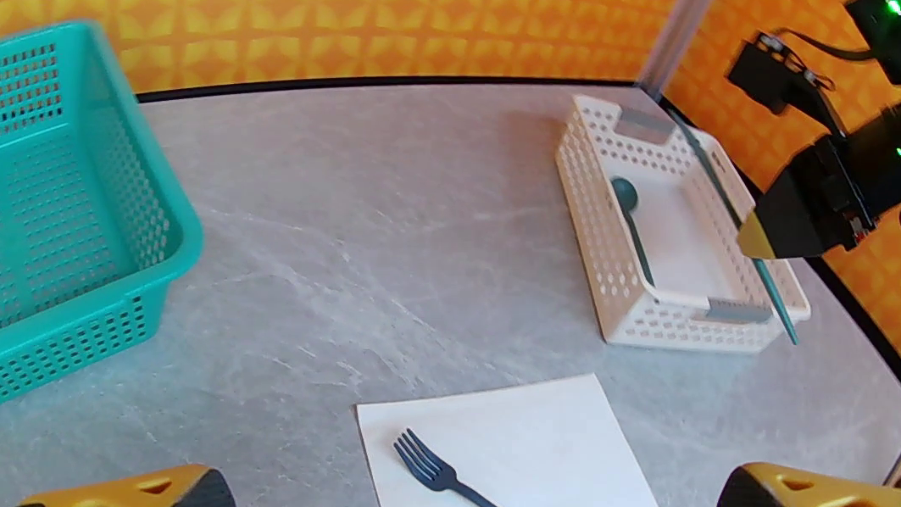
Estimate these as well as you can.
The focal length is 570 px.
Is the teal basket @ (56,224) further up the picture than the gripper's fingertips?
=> yes
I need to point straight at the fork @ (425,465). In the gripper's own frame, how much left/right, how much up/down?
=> left by 1.1 cm / down by 21.9 cm
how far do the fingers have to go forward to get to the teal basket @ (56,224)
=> 28.7 cm
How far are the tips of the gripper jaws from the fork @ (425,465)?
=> 27.9 cm
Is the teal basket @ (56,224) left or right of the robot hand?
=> left
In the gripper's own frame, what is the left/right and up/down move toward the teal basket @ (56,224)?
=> left by 32.0 cm / down by 9.6 cm
